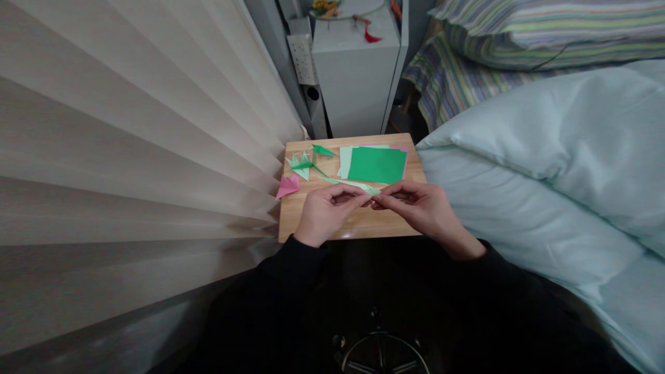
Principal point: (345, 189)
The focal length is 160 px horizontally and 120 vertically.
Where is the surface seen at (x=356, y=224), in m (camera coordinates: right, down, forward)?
(0.027, 0.117, 0.414)

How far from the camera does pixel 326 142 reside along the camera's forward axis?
1.754 feet

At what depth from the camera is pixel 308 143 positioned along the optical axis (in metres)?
0.535

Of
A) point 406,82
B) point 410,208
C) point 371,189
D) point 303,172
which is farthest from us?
point 406,82

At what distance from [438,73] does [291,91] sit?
1.892 feet

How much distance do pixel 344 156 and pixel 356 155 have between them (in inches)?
1.51

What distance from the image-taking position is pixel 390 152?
0.496m

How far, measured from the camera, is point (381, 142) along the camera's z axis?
1.695ft

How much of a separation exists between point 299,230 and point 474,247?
0.711 ft

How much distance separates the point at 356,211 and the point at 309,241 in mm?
239

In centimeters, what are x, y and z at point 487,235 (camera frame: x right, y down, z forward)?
(29.1, 12.8, 33.8)

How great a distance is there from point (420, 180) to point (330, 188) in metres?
0.313

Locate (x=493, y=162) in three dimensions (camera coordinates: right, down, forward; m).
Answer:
(0.325, -0.078, 0.361)

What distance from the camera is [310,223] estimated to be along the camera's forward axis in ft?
0.696

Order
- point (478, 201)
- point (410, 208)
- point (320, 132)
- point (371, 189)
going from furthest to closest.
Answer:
point (320, 132) → point (478, 201) → point (371, 189) → point (410, 208)

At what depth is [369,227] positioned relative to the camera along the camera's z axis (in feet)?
1.325

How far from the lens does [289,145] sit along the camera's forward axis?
537mm

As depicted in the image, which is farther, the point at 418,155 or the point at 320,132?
the point at 320,132

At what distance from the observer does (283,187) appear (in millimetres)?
441

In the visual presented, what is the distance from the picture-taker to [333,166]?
491 millimetres

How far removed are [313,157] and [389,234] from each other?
0.354 meters

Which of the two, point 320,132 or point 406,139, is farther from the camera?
point 320,132

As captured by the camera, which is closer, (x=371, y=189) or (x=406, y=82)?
(x=371, y=189)
